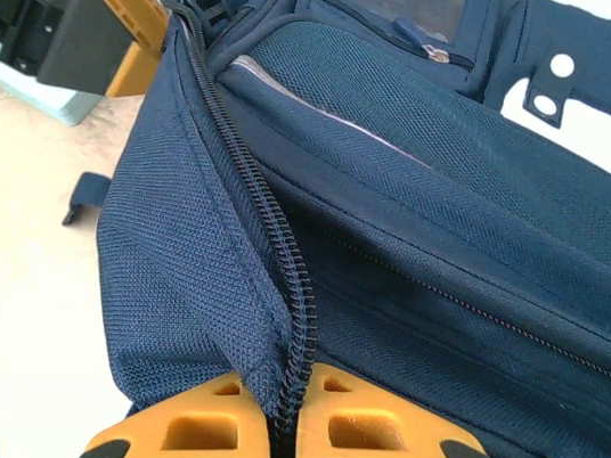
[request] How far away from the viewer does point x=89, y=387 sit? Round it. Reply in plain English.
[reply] 28 cm.
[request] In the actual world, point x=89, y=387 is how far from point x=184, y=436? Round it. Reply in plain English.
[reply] They're about 25 cm apart.
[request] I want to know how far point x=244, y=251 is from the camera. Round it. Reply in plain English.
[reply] Its depth is about 8 cm.
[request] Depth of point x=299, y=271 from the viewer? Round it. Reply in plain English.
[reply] 8 cm.
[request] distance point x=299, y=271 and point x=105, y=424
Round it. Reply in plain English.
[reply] Looks like 26 cm.
